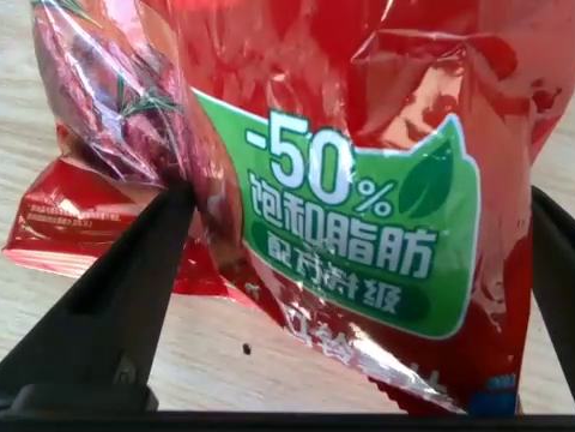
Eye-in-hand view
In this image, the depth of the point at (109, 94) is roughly 12.3cm.
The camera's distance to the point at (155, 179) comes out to 13.0cm.
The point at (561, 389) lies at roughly 15.5cm from the camera.
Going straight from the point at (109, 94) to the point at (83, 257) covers 5.7cm.
